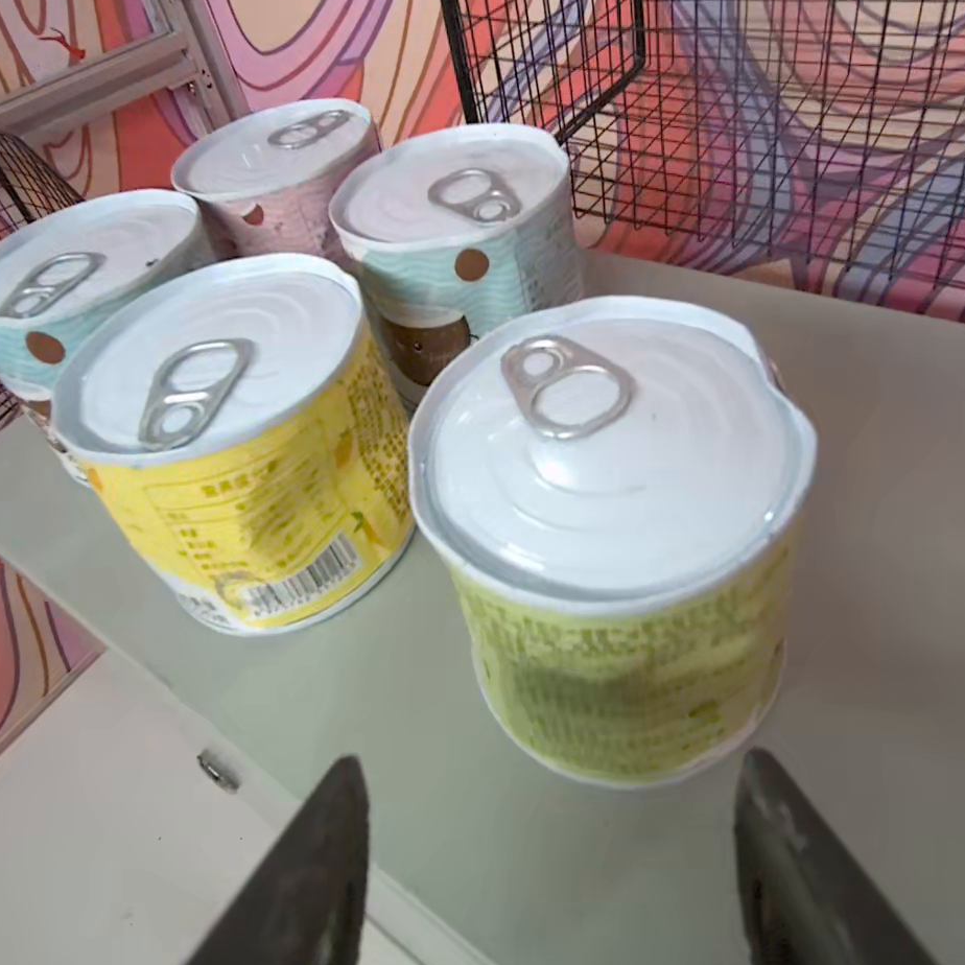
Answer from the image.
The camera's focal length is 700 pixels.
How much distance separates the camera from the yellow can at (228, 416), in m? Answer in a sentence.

The yellow can at (228, 416) has a depth from the camera of 0.154 metres.

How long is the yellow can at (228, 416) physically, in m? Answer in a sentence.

Measured along its longest side, the yellow can at (228, 416) is about 0.097 metres.

